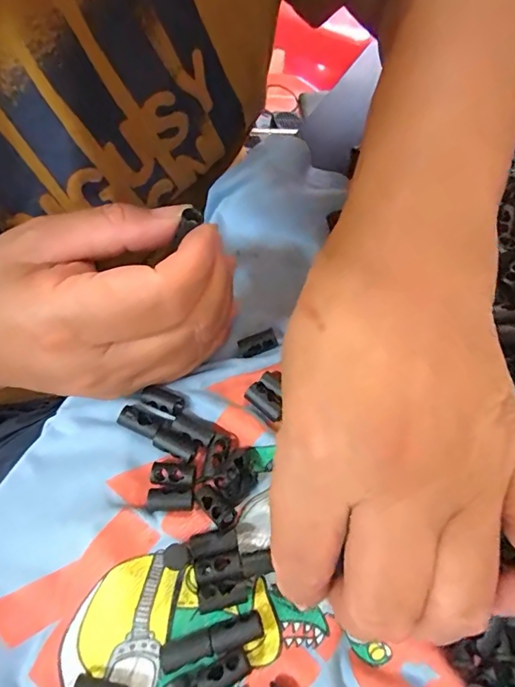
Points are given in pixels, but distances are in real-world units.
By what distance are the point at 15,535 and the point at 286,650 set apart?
0.374ft

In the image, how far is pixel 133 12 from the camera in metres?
0.179

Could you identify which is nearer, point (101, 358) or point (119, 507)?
point (101, 358)

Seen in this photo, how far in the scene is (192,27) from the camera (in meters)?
0.197

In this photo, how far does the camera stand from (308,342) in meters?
0.132

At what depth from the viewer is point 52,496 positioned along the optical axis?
0.182 metres

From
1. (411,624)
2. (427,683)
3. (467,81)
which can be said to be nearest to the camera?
(411,624)

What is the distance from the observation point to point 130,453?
0.619ft

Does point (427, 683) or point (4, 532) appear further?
point (4, 532)

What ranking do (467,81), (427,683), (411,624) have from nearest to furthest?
(411,624), (427,683), (467,81)

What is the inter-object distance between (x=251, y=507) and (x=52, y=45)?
19.4cm

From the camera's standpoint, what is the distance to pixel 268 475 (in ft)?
0.607

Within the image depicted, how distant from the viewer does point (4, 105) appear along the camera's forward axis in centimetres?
18.3

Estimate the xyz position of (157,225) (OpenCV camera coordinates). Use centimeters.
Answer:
(-3.9, -4.6, 17.2)

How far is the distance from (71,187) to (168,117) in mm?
57

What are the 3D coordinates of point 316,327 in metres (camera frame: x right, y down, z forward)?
(0.018, -0.005, 0.132)

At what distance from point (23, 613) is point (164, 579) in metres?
0.054

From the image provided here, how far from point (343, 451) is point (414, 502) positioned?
0.022 metres

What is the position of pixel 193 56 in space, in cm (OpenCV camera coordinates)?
(-2.9, -13.2, 20.4)

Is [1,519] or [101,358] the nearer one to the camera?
[101,358]

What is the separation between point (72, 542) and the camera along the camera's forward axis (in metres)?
0.172

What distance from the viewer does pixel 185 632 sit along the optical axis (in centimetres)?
16.0

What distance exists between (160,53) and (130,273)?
11.3 cm
